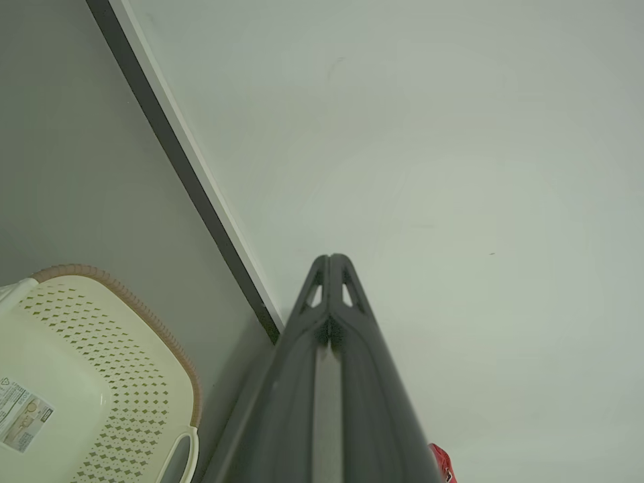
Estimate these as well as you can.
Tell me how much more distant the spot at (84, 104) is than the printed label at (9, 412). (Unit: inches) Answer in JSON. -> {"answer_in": 6}
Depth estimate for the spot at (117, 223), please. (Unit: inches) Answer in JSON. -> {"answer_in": 21}
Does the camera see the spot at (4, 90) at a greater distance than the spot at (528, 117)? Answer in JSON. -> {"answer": false}
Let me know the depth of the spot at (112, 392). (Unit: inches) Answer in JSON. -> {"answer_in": 18}
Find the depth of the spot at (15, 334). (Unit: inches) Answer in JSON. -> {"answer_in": 15}
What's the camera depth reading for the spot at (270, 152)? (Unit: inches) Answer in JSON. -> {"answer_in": 25}
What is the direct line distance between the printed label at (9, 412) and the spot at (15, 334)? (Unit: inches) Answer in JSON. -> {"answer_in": 4}
